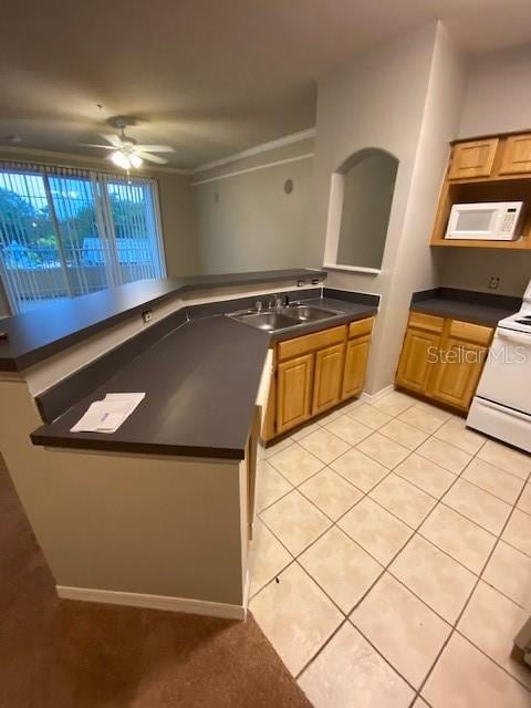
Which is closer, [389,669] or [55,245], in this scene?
[389,669]

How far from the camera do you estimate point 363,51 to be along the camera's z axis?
2.09 metres

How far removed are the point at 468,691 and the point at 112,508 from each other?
4.64 feet

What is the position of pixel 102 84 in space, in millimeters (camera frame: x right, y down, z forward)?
(-1430, -2360, 2564)

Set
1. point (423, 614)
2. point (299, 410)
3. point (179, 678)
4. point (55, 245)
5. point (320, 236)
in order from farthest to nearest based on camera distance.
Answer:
point (55, 245), point (320, 236), point (299, 410), point (423, 614), point (179, 678)

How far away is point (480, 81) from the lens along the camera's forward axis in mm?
2223

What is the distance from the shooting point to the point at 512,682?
1054 millimetres

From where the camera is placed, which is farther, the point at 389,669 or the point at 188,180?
the point at 188,180

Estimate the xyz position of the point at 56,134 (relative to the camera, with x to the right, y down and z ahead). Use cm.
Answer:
(-273, -287, 383)

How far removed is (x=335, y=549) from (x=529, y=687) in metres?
0.76

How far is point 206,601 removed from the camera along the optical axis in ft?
3.96

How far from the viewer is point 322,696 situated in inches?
40.0

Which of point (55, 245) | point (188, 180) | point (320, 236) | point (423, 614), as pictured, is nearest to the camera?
point (423, 614)

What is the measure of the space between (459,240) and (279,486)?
2.35 meters

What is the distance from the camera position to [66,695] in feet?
3.31

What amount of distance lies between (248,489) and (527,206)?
2.84 meters

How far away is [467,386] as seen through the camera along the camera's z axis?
2.43 metres

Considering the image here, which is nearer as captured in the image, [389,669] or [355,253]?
[389,669]

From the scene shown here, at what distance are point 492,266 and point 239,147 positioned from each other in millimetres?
3719

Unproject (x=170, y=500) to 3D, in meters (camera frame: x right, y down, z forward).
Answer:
(-0.32, 0.49, 0.98)

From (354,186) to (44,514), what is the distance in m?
3.79

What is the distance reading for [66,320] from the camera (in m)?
1.15

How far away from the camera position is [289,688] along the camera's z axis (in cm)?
103
